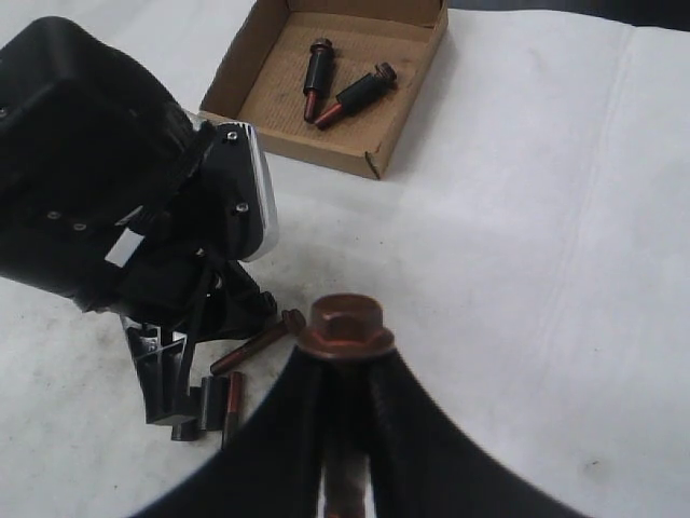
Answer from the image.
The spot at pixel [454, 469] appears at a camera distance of 7 cm.
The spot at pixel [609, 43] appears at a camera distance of 39 cm.
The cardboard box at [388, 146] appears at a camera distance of 39 cm.
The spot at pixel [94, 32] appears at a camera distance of 55 cm.
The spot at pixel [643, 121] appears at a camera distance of 36 cm.
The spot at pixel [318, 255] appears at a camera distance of 39 cm.
